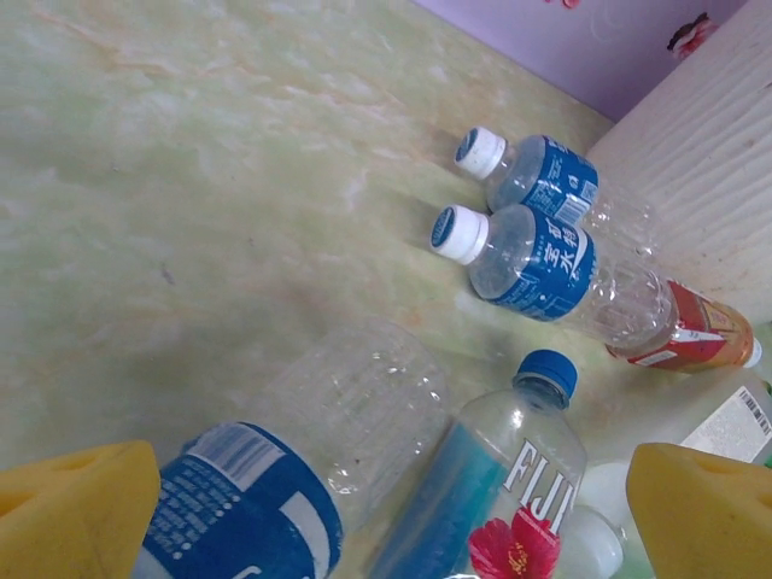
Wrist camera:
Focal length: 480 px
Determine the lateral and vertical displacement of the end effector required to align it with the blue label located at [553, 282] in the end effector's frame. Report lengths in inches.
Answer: Aligning the claw with the blue label located at [553, 282] in the tool frame takes 3.5 inches right and 2.1 inches down.
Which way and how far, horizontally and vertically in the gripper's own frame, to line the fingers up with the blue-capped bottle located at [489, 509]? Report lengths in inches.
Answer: The gripper should go 1.5 inches right and 3.6 inches down.
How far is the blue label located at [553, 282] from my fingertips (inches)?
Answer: I'd put it at 7.8 inches.
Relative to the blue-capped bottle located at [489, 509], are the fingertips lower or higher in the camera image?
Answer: The fingertips are higher in the camera image.
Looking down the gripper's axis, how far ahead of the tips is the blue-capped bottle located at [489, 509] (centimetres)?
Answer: Roughly 5.0 centimetres.
